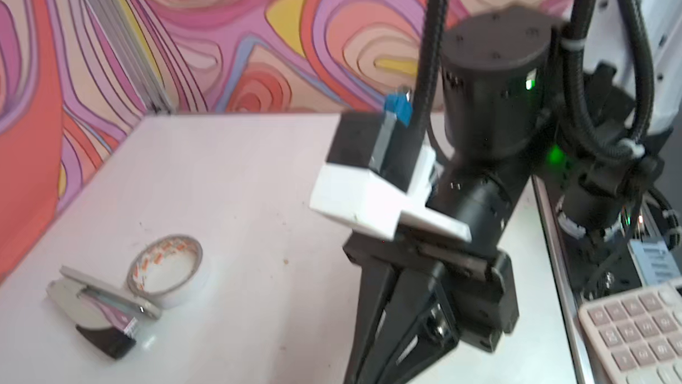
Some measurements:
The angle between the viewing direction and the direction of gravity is 48°.
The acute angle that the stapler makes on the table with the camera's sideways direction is 26°.
